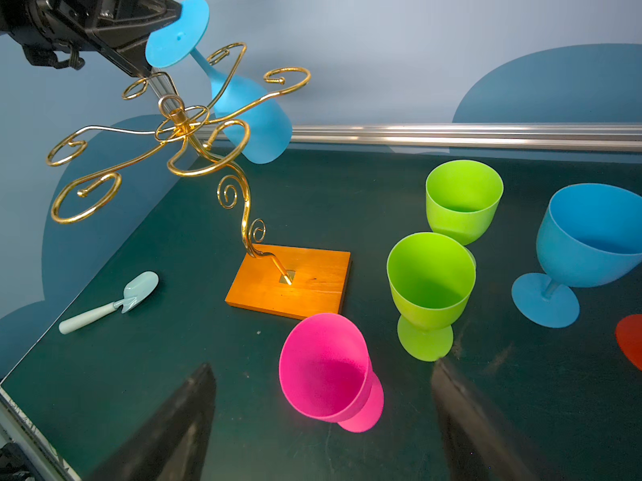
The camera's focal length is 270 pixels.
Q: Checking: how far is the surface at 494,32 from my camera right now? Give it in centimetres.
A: 40.6
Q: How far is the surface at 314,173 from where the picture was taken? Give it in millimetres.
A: 673
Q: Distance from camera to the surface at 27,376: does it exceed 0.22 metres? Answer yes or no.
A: Yes
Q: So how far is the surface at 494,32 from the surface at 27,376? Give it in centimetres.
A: 102.9
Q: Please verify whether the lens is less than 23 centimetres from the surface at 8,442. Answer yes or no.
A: No
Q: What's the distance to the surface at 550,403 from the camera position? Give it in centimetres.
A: 32.6
